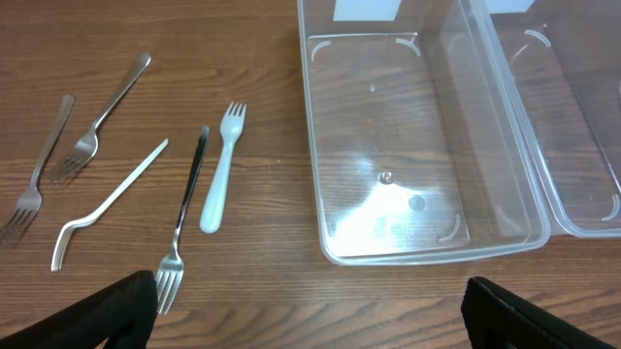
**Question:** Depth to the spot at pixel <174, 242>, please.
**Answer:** 32.2 centimetres

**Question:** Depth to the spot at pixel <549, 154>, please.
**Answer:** 37.9 centimetres

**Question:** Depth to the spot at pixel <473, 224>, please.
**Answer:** 34.5 centimetres

